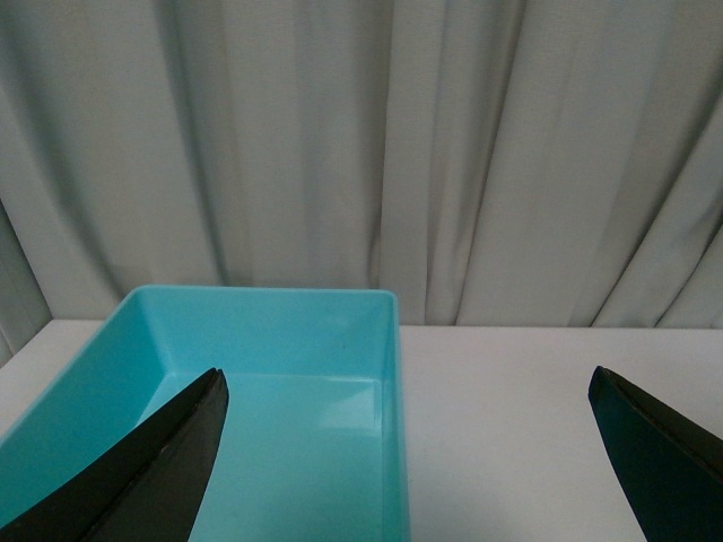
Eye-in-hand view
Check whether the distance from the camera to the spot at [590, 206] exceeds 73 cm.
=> No.
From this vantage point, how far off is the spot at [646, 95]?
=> About 37.8 cm.
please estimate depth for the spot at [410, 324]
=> About 53.9 cm.
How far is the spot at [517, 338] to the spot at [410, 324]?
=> About 12.6 cm.
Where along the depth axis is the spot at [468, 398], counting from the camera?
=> About 44.6 cm.
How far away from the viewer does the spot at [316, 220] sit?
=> About 45.1 cm.
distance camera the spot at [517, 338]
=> About 52.9 cm.
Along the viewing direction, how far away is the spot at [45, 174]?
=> About 42.8 cm.
